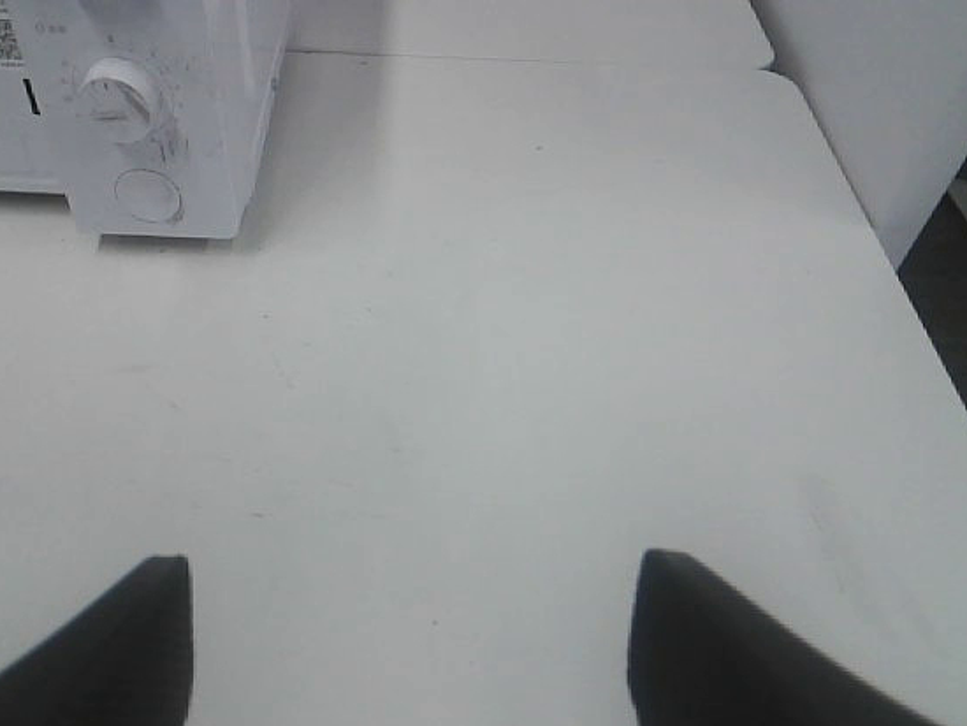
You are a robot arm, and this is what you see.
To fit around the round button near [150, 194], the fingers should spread 0.035 m.
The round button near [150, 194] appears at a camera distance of 0.490 m.
